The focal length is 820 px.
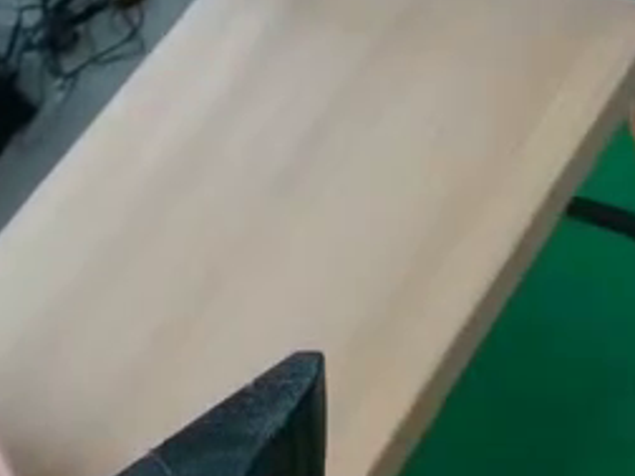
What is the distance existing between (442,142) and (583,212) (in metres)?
0.157

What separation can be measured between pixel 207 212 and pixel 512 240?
0.113 meters

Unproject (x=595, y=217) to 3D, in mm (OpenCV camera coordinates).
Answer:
(132, -10, 373)

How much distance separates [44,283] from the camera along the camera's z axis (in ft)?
1.020

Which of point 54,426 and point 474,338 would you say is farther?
point 54,426

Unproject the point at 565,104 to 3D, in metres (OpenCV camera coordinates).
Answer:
(0.073, -0.039, 0.233)

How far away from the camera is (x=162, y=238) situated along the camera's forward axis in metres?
0.291

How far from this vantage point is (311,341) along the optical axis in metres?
0.236

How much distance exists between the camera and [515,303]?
37.2 cm

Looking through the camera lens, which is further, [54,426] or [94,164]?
[94,164]

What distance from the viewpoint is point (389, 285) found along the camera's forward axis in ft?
0.762

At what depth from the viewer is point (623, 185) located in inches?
14.80

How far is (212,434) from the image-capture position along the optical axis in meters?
0.081

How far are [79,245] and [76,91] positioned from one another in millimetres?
2296

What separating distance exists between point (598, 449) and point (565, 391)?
2.9 cm

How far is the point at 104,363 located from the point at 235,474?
8.31 inches

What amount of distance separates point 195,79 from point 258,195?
77mm

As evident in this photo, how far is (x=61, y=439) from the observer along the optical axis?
0.866 ft

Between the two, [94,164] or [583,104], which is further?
[94,164]

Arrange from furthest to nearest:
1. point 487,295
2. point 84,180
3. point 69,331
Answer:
1. point 84,180
2. point 69,331
3. point 487,295

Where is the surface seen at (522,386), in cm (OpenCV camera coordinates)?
(9.0, 6.5, 34.8)

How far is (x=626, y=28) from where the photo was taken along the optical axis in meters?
0.234

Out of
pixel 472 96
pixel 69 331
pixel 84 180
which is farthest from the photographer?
pixel 84 180
